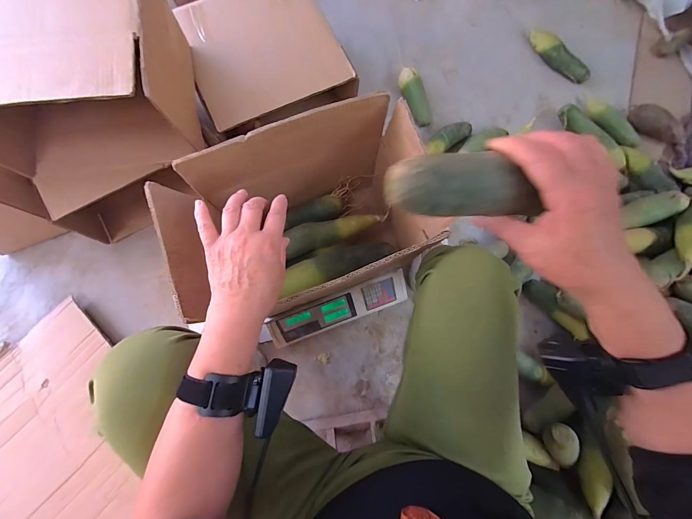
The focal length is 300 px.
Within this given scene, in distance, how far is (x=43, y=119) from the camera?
57.7cm

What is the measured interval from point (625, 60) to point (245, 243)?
1.444 metres

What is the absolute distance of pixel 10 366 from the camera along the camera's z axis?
724 millimetres

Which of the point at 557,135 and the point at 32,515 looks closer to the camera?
the point at 557,135

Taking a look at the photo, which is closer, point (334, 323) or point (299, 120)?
point (299, 120)

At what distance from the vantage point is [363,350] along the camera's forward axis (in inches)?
29.33

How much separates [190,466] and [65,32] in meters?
0.620

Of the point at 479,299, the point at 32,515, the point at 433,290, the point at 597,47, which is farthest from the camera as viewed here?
the point at 597,47

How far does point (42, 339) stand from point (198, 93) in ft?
2.270

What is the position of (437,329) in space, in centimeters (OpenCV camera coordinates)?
(11.2, 8.5, 36.5)

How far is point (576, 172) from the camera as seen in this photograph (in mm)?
220

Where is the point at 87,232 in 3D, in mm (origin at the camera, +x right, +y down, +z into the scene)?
(-599, -62, 695)

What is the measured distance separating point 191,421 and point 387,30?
110.2cm

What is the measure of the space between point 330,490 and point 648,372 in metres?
0.352

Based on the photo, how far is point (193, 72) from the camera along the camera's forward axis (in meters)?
0.678

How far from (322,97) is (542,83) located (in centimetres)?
73.1

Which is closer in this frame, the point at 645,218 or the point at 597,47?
the point at 645,218

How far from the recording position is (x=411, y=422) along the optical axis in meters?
0.403

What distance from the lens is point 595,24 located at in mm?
1071

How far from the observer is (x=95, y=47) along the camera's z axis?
1.473ft

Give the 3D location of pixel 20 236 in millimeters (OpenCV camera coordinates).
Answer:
(-845, -59, 779)

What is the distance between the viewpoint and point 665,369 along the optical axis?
223mm

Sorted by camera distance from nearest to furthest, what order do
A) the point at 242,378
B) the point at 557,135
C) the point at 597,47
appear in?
the point at 557,135 < the point at 242,378 < the point at 597,47
